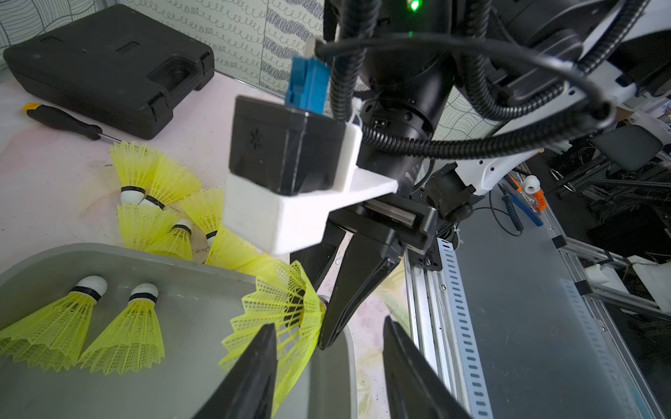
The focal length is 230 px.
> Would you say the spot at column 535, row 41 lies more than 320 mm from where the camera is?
no
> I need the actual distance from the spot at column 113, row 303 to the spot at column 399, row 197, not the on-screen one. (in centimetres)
about 33.6 cm
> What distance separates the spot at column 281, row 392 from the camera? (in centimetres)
about 12.7 cm
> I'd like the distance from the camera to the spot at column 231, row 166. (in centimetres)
about 8.0 cm
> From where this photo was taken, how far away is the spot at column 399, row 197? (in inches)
about 5.2 in
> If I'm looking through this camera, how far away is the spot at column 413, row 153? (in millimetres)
about 139 mm
